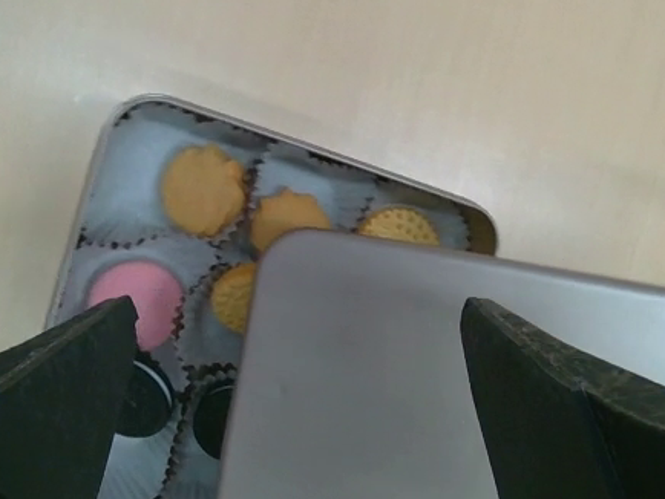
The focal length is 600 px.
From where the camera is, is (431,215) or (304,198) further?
(431,215)

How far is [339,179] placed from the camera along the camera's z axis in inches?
11.33

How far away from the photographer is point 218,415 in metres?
0.289

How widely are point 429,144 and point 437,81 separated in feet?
0.112

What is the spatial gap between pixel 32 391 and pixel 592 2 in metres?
0.363

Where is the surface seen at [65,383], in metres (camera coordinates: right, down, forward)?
(-0.049, 0.025, 0.110)

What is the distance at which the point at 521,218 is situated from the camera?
0.353m

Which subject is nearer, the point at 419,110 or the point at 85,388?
the point at 85,388

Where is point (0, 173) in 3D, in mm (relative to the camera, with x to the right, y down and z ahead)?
(-149, -34, 265)

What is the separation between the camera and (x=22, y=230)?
271mm

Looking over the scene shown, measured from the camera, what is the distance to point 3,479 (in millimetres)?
89

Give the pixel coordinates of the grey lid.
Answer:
(440, 435)

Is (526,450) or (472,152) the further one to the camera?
(472,152)

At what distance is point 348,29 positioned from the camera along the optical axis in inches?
12.04

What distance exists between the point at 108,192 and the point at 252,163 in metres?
0.067

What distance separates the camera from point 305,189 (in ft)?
0.945

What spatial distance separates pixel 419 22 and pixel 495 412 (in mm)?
246

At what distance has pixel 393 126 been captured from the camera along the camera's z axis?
0.320m
